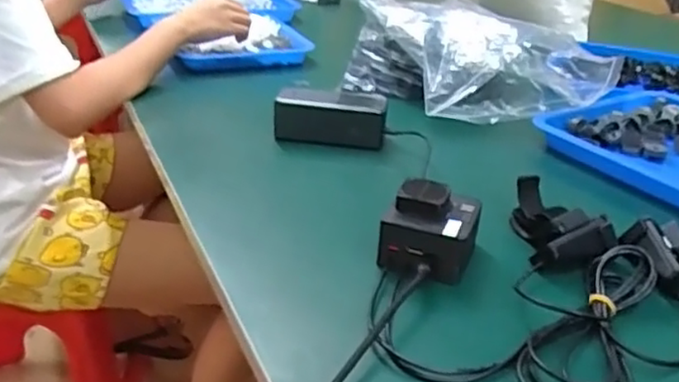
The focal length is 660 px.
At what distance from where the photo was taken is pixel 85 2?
47.93 inches

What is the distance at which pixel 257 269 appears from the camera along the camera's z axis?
54.8 centimetres

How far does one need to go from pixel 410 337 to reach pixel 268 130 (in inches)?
15.75

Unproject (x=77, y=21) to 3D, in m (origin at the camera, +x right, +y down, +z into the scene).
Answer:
(-0.481, -0.310, 1.216)

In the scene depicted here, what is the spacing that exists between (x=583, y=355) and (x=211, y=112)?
54.9cm

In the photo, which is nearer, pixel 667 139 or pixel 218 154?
pixel 218 154

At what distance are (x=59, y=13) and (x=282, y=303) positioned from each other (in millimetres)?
911

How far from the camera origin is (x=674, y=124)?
0.84 meters

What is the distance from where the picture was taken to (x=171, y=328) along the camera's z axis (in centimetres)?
132.2

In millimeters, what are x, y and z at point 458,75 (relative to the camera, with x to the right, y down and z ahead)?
(149, -145, 833)

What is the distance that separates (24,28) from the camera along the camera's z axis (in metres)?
0.79

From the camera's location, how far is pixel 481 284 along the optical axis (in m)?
0.54

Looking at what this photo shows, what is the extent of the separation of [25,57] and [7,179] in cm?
21.2

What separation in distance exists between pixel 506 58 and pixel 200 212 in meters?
0.43

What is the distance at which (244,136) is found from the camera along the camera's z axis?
787mm

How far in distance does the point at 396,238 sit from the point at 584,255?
0.16m

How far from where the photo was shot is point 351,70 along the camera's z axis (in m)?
0.96

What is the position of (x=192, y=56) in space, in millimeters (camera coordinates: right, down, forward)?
(-216, -197, 975)

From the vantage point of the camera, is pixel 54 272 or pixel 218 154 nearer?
pixel 218 154

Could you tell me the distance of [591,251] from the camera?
563 mm

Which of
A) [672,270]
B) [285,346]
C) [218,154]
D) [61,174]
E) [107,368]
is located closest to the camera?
[285,346]

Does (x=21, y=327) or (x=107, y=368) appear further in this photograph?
(x=21, y=327)

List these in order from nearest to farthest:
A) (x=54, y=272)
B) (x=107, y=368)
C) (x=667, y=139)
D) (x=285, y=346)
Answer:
(x=285, y=346) → (x=667, y=139) → (x=54, y=272) → (x=107, y=368)
